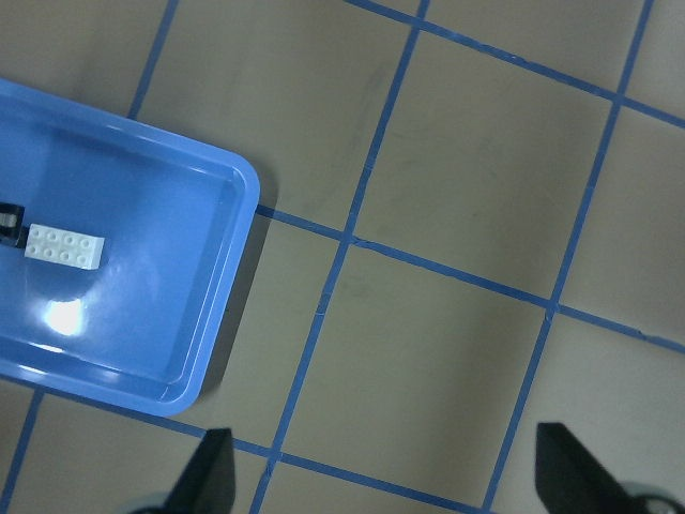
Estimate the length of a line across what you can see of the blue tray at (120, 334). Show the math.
True size ≈ 26.5 cm
Edge pixels: (53, 386), (134, 121)
Size in pixels = √((134 − 53)² + (386 − 121)²) = 277 px
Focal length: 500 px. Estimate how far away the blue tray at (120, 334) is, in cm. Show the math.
Distance from the camera = focal length × true size ÷ size in pixels = 500 × 26.5 ÷ 277 = 47.8 cm
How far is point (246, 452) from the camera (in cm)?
52.1
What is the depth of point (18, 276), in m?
0.500
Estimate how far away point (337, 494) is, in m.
0.530
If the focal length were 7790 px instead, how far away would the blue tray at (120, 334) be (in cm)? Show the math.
Distance from the camera = focal length × true size ÷ size in pixels = 7790 × 26.5 ÷ 277 = 745.3 cm
